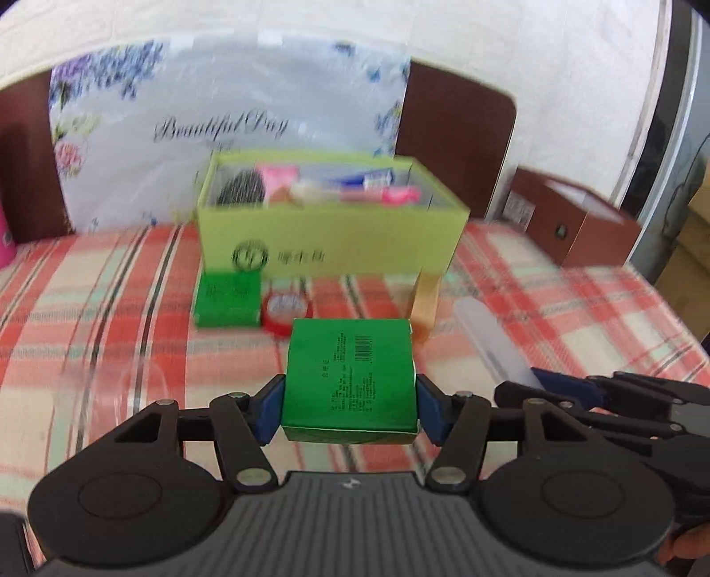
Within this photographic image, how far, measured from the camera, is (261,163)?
0.387 metres

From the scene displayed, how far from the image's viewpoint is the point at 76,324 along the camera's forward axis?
239mm

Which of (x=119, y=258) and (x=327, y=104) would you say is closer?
(x=119, y=258)

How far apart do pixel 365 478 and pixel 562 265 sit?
53.6cm

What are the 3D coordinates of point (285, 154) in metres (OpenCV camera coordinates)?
(-0.083, -0.187, 0.390)

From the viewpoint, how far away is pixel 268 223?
11.21 inches

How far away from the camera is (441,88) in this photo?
1.264 ft

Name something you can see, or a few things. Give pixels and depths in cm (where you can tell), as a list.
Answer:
- plaid bedsheet (133,319): 26.2 cm
- dark green carton (350,377): 13.5 cm
- open lime-green box (328,239): 31.4 cm
- floral plastic bag (230,132): 35.3 cm
- red round tin (286,311)
- gold box (425,302): 30.7 cm

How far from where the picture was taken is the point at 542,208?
0.480 metres

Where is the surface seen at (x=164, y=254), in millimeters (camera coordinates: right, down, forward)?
(-216, -54, 339)

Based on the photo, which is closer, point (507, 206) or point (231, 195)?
point (231, 195)

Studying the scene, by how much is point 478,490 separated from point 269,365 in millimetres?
222

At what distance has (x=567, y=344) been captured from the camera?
0.338 metres

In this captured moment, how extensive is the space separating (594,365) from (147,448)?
43.5 cm

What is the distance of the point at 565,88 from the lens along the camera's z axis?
0.433 metres

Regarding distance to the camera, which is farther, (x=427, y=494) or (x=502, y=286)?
(x=502, y=286)

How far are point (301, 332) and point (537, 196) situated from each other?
51.9cm

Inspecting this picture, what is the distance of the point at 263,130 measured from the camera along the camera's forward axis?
0.365m
